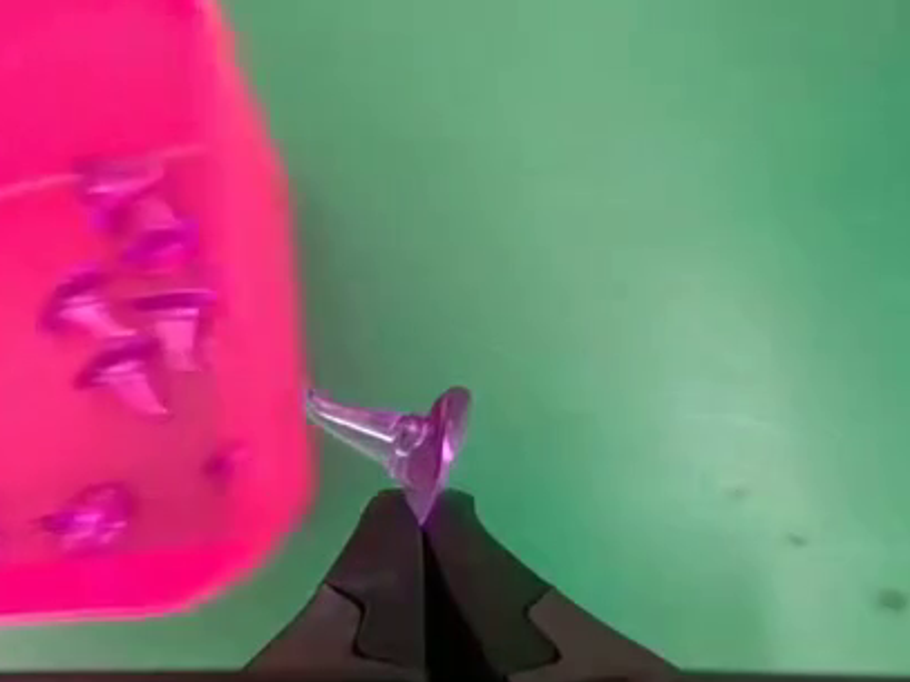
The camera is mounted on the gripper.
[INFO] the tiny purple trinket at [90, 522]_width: 17 mm
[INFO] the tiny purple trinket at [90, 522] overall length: 25 mm
